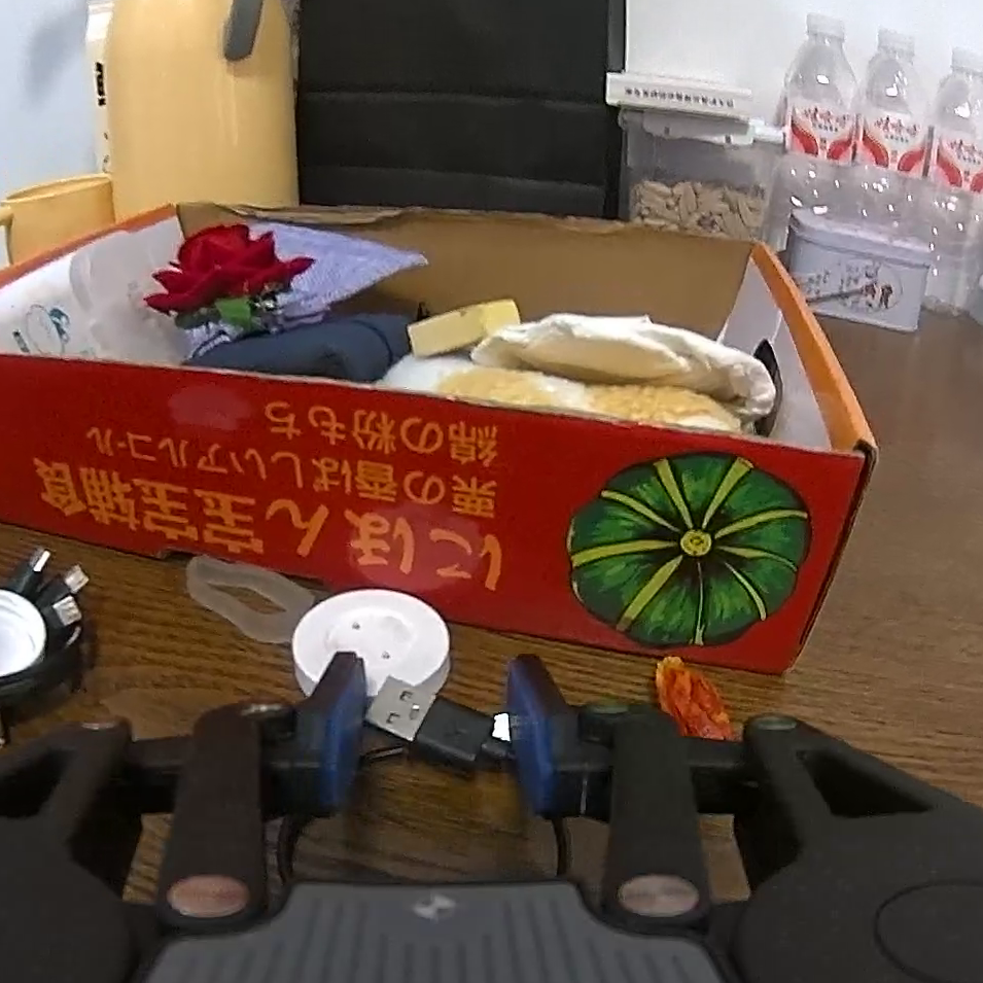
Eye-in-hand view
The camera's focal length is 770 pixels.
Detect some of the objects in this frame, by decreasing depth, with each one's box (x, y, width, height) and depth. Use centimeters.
clear plastic water bottle: [783, 13, 74, 203], 49.2 cm
clear plastic water bottle: [855, 29, 76, 206], 46.8 cm
red rose: [145, 223, 168, 92], 25.4 cm
yellow sponge: [409, 300, 112, 57], 24.2 cm
white round plastic disc: [292, 590, 158, 106], 19.4 cm
dried orange chili pepper: [655, 657, 81, 83], 17.0 cm

